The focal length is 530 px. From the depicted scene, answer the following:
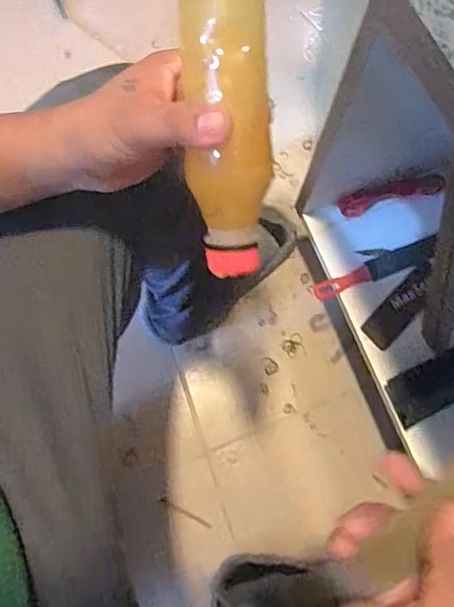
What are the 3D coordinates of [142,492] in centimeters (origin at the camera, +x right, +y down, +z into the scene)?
(-11.5, 23.9, 83.7)

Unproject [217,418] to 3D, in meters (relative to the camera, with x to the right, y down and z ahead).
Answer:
(-0.012, 0.153, 0.866)

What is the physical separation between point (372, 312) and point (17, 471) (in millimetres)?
483

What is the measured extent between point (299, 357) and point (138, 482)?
0.286 metres

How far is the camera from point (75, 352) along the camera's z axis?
386 millimetres

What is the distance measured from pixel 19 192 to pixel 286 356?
0.607 meters

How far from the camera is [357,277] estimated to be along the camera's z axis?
0.726m

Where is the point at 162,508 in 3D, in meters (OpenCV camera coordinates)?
(-0.086, 0.257, 0.829)

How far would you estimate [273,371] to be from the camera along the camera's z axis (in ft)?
2.867

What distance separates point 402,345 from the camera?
70.2 centimetres

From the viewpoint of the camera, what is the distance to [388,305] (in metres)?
0.720

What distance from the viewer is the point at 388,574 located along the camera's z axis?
344 millimetres

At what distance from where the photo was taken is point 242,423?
86.7cm

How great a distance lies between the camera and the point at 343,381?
0.868 meters

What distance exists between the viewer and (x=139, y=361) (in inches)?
34.05

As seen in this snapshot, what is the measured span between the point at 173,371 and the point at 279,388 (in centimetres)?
16.2
